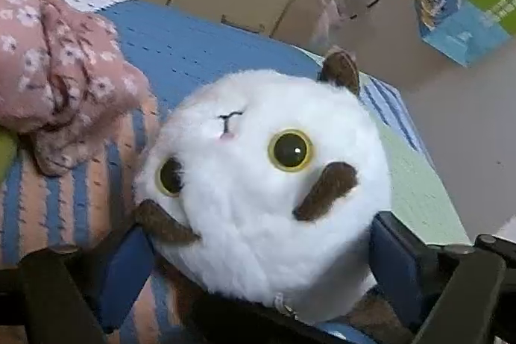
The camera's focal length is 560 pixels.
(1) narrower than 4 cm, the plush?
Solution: No.
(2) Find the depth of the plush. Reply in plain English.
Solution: About 13.2 cm.
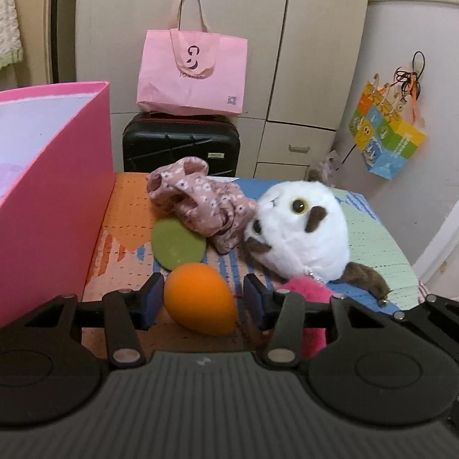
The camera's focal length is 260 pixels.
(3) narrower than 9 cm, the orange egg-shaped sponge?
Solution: Yes.
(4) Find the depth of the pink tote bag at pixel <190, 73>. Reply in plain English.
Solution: About 68.7 cm.
